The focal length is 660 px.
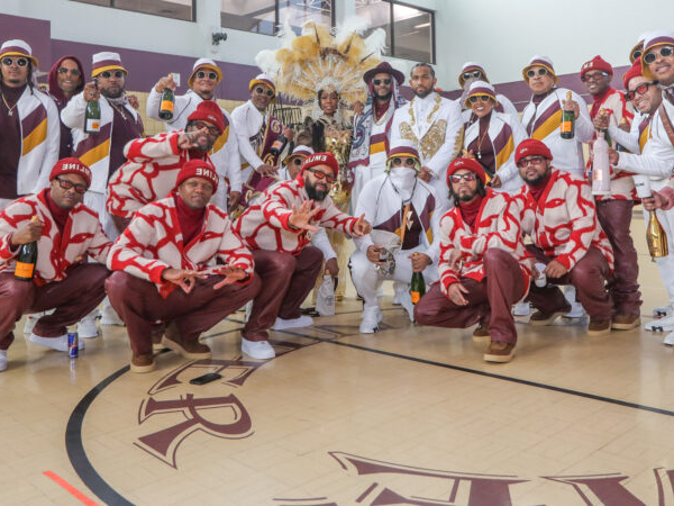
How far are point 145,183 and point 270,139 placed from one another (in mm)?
1606

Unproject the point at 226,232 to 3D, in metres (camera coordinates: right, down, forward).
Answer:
(-0.59, -0.11, 3.57)

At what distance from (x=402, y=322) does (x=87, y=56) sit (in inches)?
337

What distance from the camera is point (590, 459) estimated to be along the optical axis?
2.14 m

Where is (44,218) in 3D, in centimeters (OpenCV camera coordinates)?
(-153, -18, 353)

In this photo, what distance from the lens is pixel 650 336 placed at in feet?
12.9

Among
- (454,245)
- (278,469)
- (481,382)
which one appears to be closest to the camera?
(278,469)

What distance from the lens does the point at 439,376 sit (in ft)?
10.5

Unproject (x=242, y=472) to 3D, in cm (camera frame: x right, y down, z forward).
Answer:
(-30, 70, 212)

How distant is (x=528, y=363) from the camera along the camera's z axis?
3.41 m

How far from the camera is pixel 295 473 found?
6.90 ft

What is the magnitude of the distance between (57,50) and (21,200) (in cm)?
796

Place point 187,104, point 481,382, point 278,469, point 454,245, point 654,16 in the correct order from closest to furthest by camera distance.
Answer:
1. point 278,469
2. point 481,382
3. point 454,245
4. point 187,104
5. point 654,16

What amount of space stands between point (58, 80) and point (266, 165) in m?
1.52

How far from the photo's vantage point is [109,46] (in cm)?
1129

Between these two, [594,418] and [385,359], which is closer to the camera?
[594,418]

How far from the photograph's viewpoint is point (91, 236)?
3.74m

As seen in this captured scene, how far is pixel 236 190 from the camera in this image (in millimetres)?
4868

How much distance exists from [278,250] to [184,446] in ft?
6.04

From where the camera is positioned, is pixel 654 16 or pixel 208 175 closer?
pixel 208 175

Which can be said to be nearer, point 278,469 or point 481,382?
point 278,469

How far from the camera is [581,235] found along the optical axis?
386cm

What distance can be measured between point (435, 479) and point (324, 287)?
282 cm
